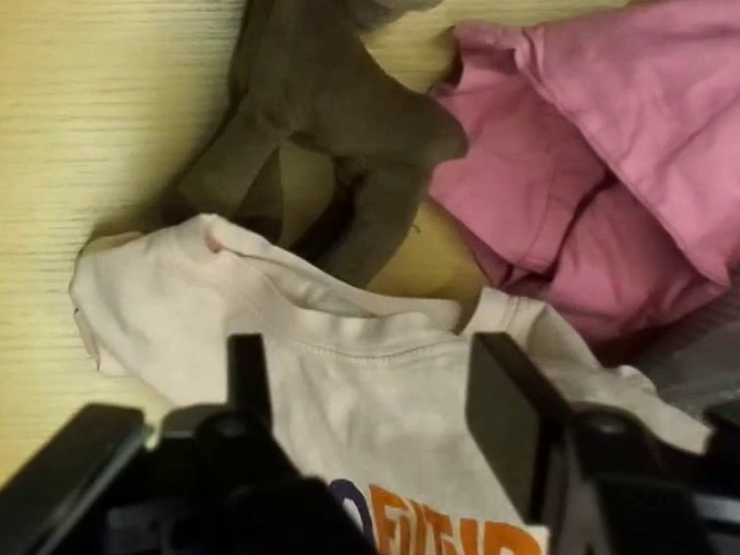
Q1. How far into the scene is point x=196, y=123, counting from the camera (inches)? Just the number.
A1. 15.4

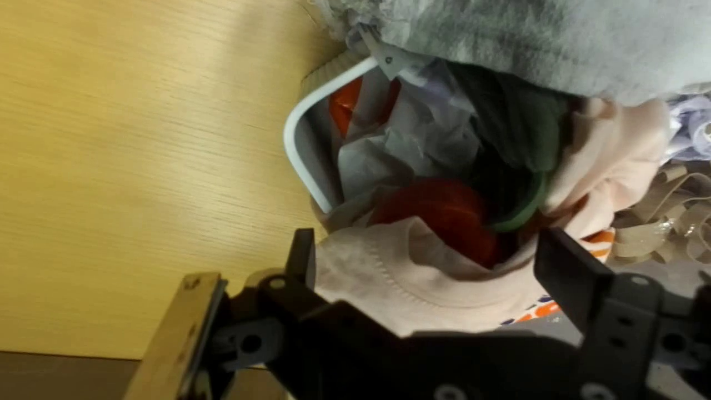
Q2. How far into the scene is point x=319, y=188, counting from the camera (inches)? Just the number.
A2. 8.8

